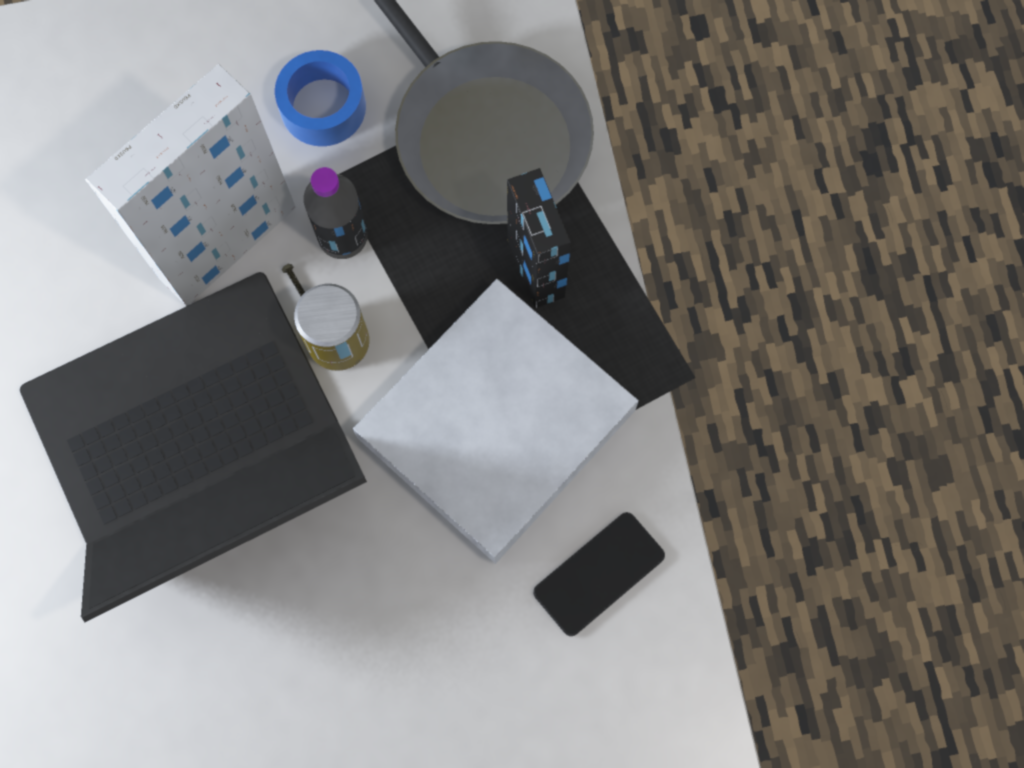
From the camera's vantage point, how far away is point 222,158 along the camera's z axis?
58.05 inches

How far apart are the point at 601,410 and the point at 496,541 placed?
0.191 m

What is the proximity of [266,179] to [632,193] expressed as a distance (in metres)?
1.149

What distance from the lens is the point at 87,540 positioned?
159.8 cm

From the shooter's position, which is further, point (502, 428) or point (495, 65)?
point (495, 65)

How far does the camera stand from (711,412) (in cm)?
250.9

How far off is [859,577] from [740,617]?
22.1cm

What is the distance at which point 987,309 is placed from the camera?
100.70 inches

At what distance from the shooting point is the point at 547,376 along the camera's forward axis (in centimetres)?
160.4

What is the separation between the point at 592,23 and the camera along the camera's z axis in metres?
2.709

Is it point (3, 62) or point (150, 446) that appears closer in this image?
point (150, 446)

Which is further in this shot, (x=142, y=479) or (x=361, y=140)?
(x=361, y=140)

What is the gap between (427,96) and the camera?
1730 mm

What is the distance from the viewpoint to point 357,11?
1783mm

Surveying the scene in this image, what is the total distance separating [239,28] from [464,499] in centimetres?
68.3

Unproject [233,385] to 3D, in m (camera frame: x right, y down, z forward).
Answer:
(-0.327, 0.002, 1.643)

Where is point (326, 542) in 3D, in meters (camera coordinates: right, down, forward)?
(-0.213, 0.182, 1.609)
